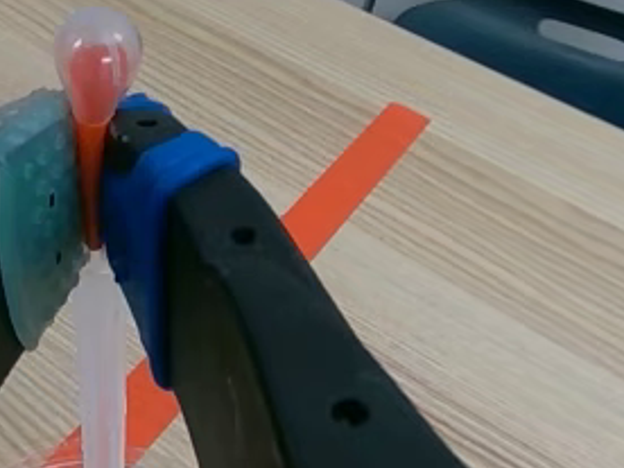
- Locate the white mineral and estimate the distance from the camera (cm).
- No white mineral in this image.
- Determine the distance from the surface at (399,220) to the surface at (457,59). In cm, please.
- About 13.1 centimetres.
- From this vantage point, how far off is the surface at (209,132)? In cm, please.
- About 37.2 centimetres.
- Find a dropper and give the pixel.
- (98,62)
